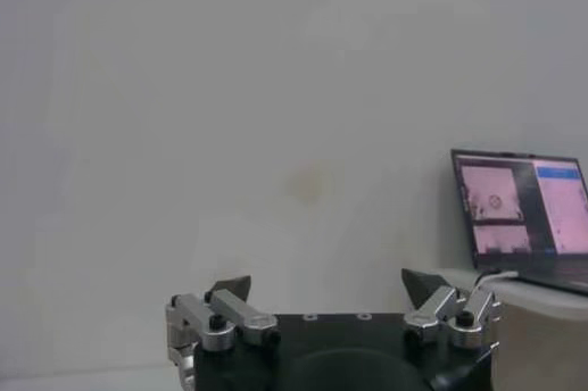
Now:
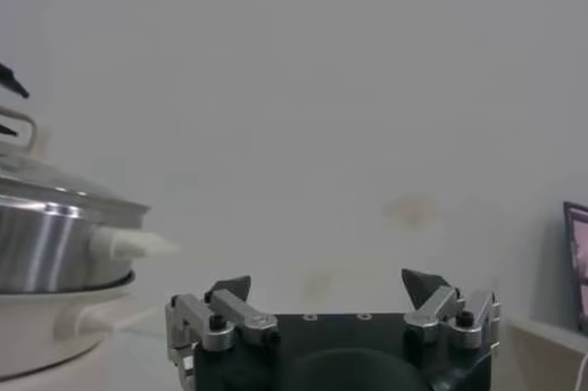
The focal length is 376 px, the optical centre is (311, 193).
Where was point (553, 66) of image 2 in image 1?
[423, 18]
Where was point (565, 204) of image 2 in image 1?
[452, 151]
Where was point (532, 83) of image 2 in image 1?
[406, 38]
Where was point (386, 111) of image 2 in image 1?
[262, 91]
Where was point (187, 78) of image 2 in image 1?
[34, 91]
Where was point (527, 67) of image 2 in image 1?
[398, 23]
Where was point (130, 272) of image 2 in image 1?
out of view
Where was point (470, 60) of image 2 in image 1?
[340, 24]
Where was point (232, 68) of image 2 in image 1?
[84, 72]
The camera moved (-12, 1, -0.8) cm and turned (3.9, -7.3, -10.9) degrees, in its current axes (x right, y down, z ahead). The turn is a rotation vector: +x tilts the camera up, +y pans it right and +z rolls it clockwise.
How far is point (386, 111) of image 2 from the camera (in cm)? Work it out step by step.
In image 1: (262, 91)
Lens distortion: small
Without the rotation = (262, 91) rotated by (-3.9, 7.3, 10.9) degrees = (328, 116)
Disparity in x = 328 - 386 = -58 px
Pixels from centre = 328 - 311 = 17 px
Depth = (focal length · move right - pixels from centre · move ahead) / disparity = (376 · (-12) - 17 · (-0.8)) / (-58) = (-4512 - (-13.6)) / (-58) = -4498.4 / (-58) = 77.6 cm
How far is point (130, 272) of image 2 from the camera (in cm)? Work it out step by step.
In image 1: out of view, so can't triangulate
Depth ≈ 37.8 cm
